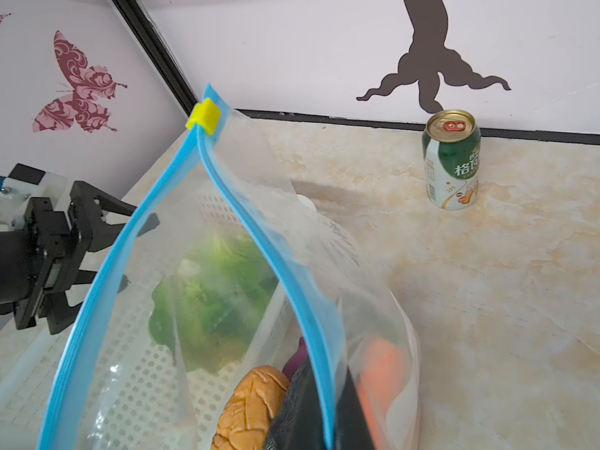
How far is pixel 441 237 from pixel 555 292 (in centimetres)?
12.9

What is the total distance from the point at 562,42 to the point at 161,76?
0.78 meters

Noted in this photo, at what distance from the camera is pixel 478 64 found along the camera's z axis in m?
0.46

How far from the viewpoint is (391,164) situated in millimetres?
516

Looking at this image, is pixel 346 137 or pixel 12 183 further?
pixel 346 137

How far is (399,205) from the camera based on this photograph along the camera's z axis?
0.47 meters

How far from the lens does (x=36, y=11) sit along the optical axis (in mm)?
589

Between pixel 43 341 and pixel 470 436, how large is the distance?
442 millimetres

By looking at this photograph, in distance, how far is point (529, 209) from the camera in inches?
15.56

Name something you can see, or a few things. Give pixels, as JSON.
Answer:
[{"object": "clear plastic bag", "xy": [257, 175]}]

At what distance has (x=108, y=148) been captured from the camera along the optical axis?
73.7 cm

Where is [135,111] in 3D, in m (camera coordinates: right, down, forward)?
(-0.363, -0.240, 0.762)

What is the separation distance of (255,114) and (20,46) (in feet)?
1.35

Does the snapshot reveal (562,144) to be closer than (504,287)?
No

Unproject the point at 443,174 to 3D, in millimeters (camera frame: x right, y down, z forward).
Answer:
(171, -57, 381)

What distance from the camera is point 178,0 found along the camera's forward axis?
638mm

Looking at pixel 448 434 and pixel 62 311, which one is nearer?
pixel 448 434

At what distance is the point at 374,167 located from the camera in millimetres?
525
